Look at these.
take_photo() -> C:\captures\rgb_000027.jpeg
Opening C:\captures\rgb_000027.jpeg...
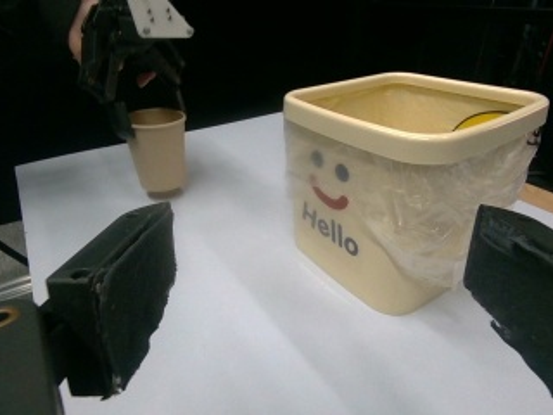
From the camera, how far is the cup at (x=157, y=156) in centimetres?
41.8 cm

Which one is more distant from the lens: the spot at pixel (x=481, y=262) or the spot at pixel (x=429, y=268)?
the spot at pixel (x=429, y=268)

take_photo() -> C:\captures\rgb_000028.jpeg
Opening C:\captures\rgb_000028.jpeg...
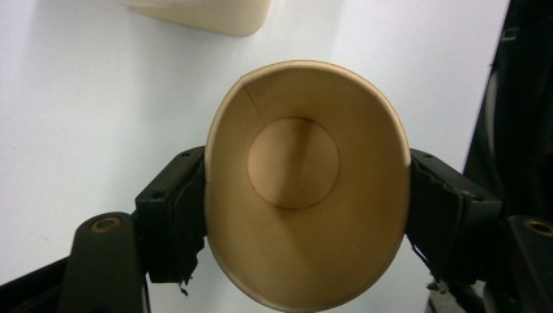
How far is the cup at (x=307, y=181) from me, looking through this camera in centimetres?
16.2 cm

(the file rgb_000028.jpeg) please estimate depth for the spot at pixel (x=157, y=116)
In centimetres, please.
27.4 cm

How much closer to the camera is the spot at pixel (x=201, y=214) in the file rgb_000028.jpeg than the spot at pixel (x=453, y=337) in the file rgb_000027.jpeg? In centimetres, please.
19.0 cm

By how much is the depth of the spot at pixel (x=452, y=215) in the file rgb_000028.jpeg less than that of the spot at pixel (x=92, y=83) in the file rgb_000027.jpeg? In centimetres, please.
29.0 cm

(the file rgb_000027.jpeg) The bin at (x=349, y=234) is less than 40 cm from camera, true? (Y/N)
Y

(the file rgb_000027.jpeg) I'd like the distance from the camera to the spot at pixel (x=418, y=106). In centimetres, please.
37.0 cm

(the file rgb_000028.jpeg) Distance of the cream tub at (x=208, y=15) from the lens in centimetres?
24.0 cm

